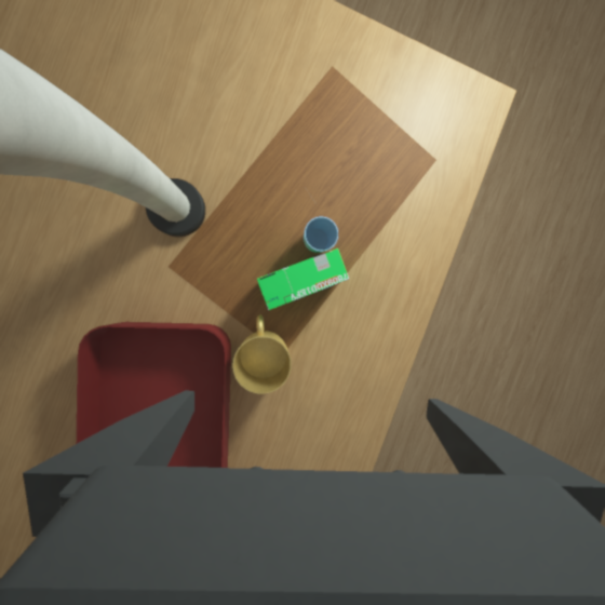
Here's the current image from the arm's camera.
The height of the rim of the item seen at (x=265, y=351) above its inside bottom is 7 cm.
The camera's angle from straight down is 6°.
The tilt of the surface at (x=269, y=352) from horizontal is 0°.
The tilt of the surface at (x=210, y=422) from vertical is 90°.
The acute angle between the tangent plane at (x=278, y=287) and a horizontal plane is 0°.
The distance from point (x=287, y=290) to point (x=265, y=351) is 13 cm.
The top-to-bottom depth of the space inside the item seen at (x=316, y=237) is 5 cm.
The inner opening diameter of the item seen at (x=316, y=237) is 5 cm.
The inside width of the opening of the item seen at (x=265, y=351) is 8 cm.
